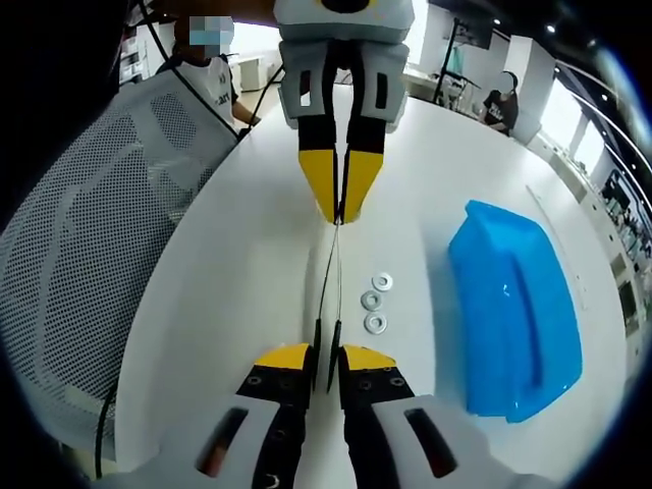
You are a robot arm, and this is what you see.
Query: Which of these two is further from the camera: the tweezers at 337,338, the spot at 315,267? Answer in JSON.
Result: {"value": "spot at 315,267"}
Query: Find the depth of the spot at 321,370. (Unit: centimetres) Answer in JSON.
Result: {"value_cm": 11.8}
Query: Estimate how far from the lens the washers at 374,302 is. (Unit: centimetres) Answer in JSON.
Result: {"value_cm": 14.7}
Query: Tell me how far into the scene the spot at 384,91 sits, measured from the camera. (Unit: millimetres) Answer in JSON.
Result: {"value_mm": 100}
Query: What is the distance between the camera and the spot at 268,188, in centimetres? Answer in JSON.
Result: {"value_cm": 21.2}
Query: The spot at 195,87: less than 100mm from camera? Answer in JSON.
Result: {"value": false}
